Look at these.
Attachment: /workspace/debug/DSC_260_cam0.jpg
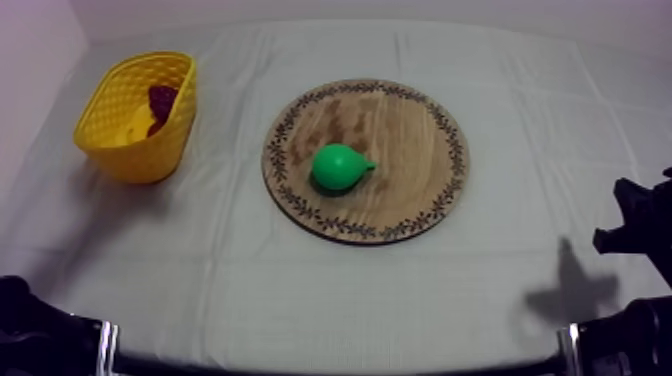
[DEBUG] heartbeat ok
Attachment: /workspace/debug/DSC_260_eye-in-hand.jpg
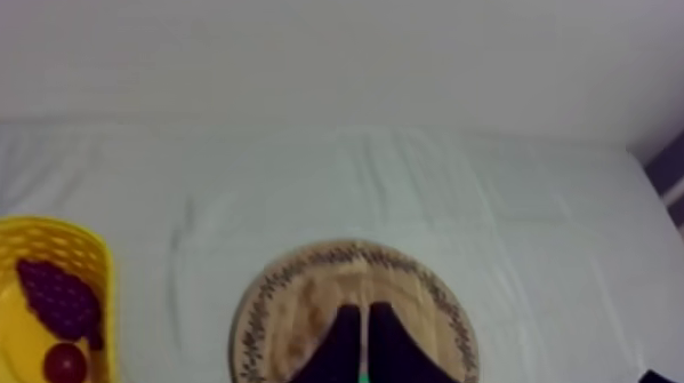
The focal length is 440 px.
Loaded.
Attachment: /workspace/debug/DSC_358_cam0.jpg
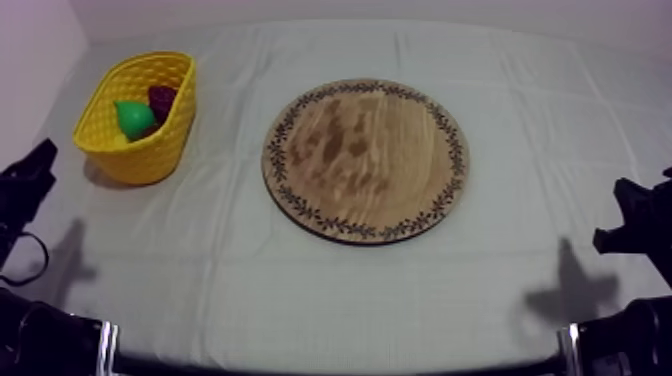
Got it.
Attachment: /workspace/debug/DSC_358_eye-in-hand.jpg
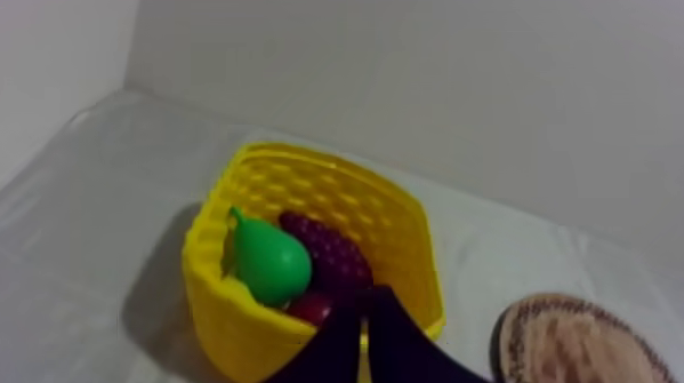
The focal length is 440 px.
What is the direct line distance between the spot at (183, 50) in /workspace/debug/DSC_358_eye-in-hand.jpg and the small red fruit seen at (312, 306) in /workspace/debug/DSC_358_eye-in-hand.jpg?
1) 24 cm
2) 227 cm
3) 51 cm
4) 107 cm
3) 51 cm
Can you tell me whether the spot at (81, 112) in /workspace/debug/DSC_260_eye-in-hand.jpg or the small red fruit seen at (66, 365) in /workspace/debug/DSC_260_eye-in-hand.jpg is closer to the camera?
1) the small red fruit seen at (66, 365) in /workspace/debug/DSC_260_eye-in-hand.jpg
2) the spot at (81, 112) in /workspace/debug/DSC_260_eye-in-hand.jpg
1) the small red fruit seen at (66, 365) in /workspace/debug/DSC_260_eye-in-hand.jpg
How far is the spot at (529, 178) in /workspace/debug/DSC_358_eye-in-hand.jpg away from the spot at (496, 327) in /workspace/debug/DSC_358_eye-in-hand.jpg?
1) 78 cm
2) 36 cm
2) 36 cm
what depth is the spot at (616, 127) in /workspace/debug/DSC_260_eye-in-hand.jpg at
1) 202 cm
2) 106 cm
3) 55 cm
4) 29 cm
2) 106 cm
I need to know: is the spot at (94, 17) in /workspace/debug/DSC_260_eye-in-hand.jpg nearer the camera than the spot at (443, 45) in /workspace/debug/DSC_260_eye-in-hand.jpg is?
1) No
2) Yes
2) Yes
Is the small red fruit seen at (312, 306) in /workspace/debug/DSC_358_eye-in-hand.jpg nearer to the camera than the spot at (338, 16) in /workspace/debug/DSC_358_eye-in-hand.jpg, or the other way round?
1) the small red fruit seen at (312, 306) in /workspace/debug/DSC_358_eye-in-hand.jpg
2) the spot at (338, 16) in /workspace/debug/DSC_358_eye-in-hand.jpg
1) the small red fruit seen at (312, 306) in /workspace/debug/DSC_358_eye-in-hand.jpg
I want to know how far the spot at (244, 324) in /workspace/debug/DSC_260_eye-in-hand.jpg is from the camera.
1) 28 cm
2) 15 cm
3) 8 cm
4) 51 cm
4) 51 cm
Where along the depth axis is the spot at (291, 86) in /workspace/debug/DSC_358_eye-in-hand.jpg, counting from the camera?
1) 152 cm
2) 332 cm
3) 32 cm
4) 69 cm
4) 69 cm
